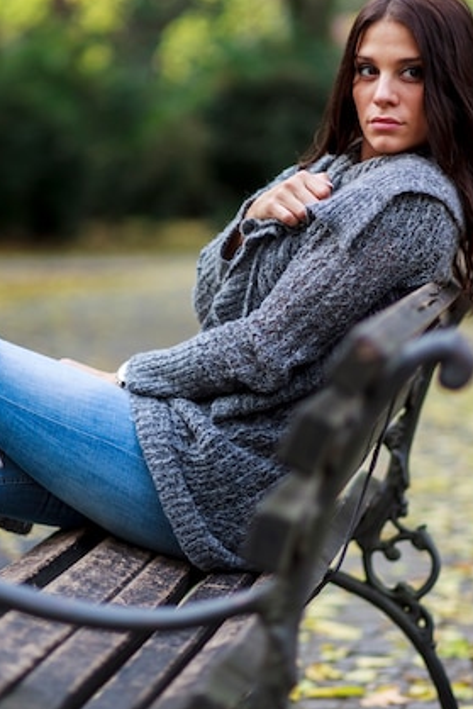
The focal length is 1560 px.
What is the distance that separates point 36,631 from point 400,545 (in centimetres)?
404

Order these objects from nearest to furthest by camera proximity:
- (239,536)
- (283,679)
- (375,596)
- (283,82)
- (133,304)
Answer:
(283,679)
(239,536)
(375,596)
(133,304)
(283,82)

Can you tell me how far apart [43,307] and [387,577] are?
34.0ft

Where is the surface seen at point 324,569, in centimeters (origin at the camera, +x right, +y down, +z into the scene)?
(17, 42, 304)

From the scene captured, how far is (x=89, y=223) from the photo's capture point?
26012mm

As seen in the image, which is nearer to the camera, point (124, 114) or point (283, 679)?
point (283, 679)

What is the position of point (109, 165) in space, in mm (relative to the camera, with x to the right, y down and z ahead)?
(-2053, -3053, 25179)

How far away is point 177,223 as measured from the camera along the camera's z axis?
26.8 metres

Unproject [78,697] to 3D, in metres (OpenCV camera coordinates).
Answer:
(-0.24, 0.52, 2.36)

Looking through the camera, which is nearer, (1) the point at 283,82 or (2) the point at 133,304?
(2) the point at 133,304

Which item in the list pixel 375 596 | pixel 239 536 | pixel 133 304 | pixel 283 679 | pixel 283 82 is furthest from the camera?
pixel 283 82

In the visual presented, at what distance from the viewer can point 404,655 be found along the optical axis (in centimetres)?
496

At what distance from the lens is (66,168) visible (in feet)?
78.4

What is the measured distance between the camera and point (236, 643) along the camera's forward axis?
2408 mm

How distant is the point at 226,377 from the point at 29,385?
0.40 m

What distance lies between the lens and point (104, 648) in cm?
257

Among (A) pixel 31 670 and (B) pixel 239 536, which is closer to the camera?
(A) pixel 31 670

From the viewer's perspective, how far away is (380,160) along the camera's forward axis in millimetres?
3380

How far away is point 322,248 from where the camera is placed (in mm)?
3152

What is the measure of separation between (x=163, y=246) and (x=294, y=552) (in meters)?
23.1

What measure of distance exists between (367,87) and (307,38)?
23.7 meters

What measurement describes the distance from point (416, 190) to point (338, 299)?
0.27m

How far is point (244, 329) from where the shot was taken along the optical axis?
125 inches
